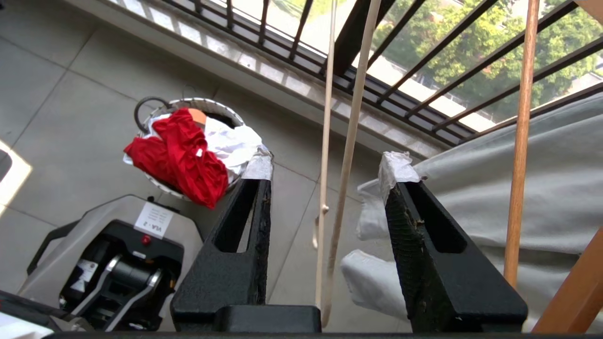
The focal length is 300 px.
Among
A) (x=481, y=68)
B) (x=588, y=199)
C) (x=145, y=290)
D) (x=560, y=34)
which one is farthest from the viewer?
(x=145, y=290)

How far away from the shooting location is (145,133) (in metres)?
1.04

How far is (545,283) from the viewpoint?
397 millimetres

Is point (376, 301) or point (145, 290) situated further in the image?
point (145, 290)

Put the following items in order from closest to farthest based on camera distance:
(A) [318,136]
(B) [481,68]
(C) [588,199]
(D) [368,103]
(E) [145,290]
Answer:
(C) [588,199] < (B) [481,68] < (E) [145,290] < (D) [368,103] < (A) [318,136]

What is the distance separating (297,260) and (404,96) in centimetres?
83.9

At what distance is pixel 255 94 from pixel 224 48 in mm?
280

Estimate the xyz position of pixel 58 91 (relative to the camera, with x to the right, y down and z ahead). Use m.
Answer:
(-1.066, -0.345, 1.312)

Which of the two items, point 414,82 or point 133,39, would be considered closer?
point 414,82

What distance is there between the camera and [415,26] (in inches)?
34.05

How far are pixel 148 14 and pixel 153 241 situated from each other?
85.3 centimetres

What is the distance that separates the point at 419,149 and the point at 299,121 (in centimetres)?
56.9

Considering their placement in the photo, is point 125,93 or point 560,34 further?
point 125,93

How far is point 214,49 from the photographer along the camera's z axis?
3.903 ft

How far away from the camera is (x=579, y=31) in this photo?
2.284ft

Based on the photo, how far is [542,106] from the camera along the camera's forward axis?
0.96 meters

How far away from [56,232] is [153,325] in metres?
0.46

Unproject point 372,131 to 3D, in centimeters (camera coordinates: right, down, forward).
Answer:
(28.3, -16.4, 127.2)

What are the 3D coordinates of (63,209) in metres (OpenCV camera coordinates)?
(-0.989, 0.160, 1.244)

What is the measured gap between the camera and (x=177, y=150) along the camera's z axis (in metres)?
0.99

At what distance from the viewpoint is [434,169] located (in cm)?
69.1

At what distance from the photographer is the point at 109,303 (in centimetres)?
98.2

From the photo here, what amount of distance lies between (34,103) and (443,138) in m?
1.72
